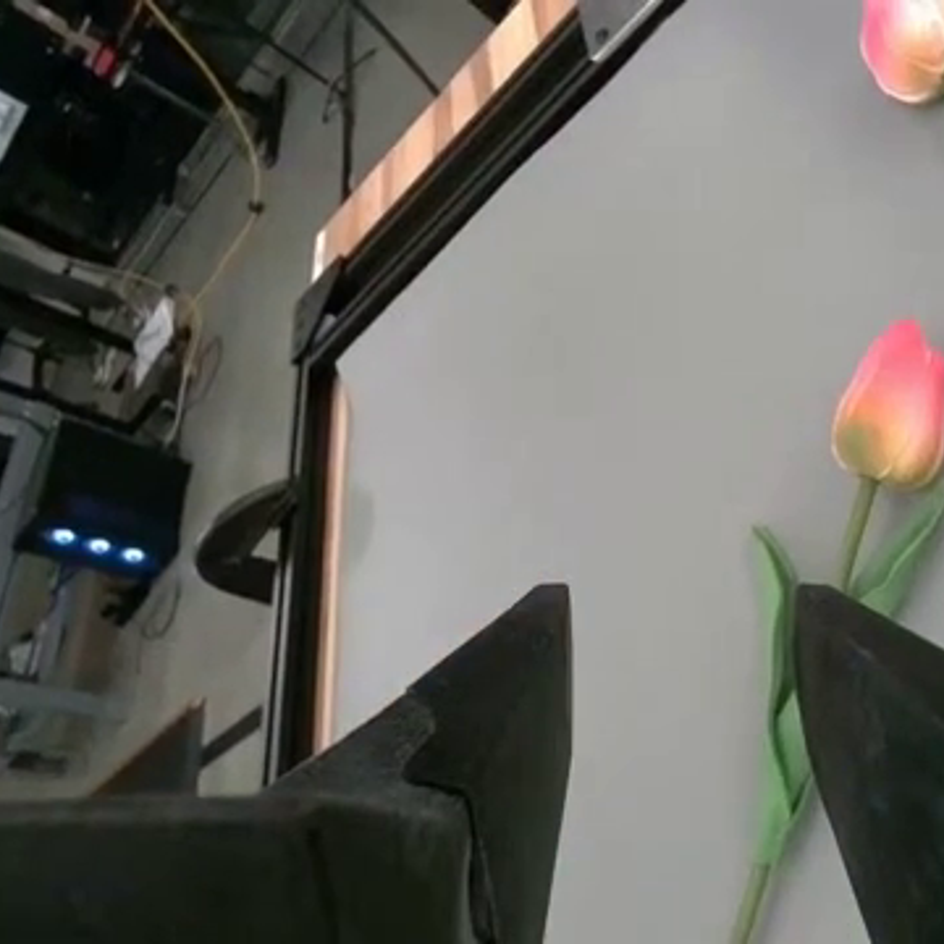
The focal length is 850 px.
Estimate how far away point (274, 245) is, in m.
3.574
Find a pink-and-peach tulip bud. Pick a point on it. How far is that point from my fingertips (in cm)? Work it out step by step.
Where the fingertips would meet: pixel (682, 629), depth ≈ 11.0 cm
Pink-and-peach tulip bud: pixel (895, 405), depth ≈ 23.1 cm
Ahead = object depth − fingertip depth = 23.1 − 11.0 = 12.1 cm
Right of the fingertips ≈ 7.0 cm
Down from the fingertips ≈ -4.0 cm
Total distance = √(ahead² + right² + down²) = √(12.1² + 7.0² + (-4.0)²) = 14.5 cm
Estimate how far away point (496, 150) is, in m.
0.494
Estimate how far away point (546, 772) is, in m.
0.084
